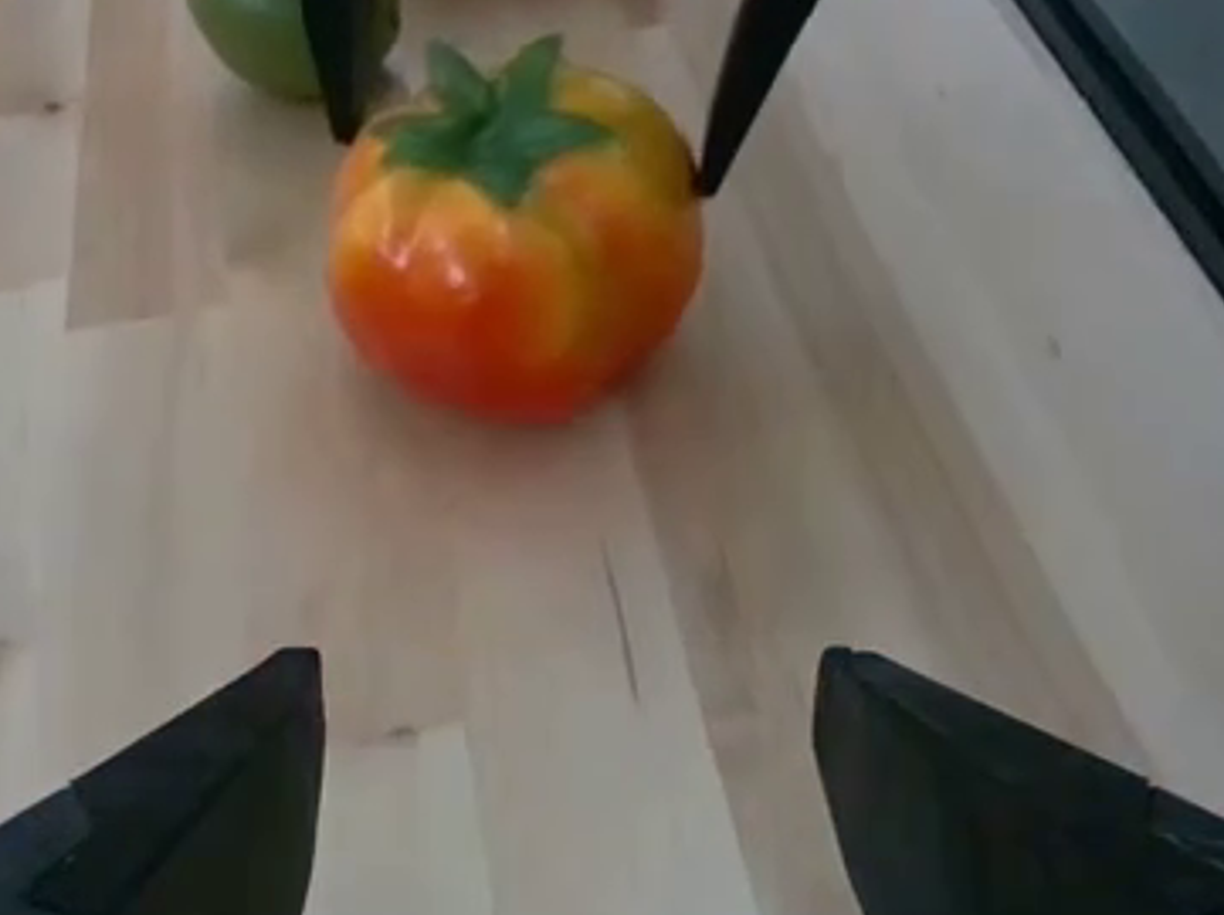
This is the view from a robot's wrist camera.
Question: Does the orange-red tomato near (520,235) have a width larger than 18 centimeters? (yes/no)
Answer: No

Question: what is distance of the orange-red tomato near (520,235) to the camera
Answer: 20.6 centimeters

